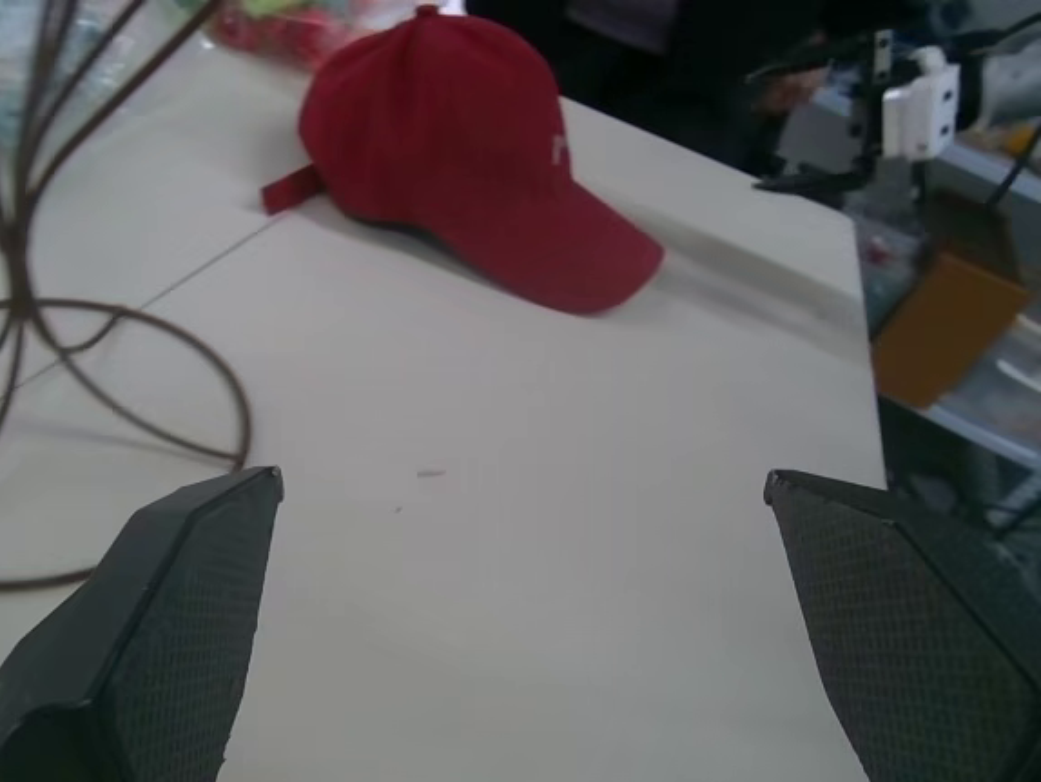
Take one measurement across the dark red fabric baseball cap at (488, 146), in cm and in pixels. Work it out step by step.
Actual span ≈ 13.7 cm
Endpoints: (453, 252), (524, 43)
Apparent span = √((524 − 453)² + (252 − 43)²) = 221 px
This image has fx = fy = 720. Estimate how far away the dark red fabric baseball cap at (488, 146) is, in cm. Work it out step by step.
Distance = focal length × actual span ÷ apparent span = 720 × 13.7 ÷ 221 = 44.6 cm
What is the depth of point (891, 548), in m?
0.074
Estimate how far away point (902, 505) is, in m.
0.078
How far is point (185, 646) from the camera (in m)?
0.070
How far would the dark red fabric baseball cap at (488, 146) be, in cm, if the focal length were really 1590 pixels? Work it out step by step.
Distance = focal length × actual span ÷ apparent span = 1590 × 13.7 ÷ 221 = 98.6 cm
